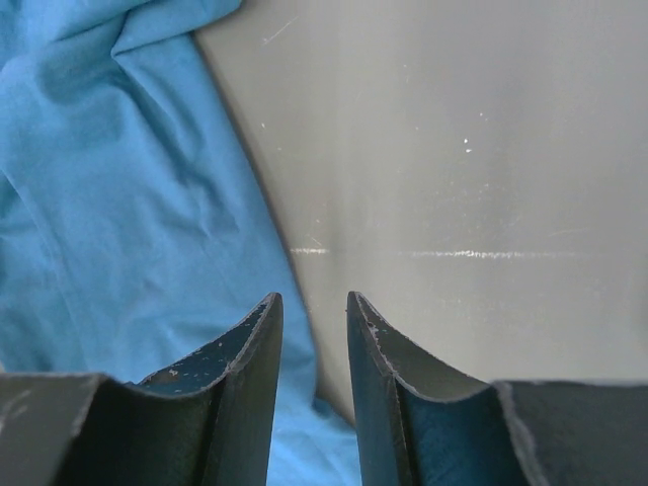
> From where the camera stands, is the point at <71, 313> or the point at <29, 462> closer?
The point at <29, 462>
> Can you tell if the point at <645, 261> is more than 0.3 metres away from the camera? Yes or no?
No
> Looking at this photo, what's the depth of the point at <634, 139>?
0.196 metres
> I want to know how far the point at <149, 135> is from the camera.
0.215 metres
